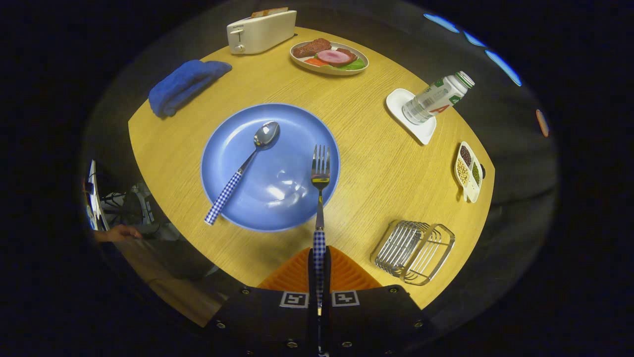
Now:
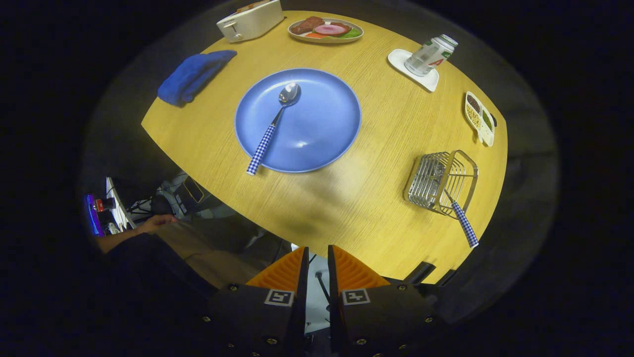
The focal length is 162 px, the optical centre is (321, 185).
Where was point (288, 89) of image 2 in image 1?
[266, 129]
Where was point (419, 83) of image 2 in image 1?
[412, 133]
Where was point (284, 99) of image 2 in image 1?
[258, 142]
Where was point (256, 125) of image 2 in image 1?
[223, 166]
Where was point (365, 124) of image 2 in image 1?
[342, 183]
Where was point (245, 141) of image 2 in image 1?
[209, 183]
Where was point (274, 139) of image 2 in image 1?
[239, 187]
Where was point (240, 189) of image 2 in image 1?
[200, 231]
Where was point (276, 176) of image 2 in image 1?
[236, 227]
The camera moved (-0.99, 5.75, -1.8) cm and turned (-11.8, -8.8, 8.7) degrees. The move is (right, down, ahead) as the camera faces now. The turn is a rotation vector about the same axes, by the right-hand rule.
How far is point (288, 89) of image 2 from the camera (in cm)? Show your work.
Match in image 1: (266, 129)
Lens distortion: too large to triangulate
Depth by eye ≈ 22.5 cm
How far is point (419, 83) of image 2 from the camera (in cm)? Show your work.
Match in image 1: (412, 133)
Lens distortion: too large to triangulate
Depth by eye ≈ 24.7 cm
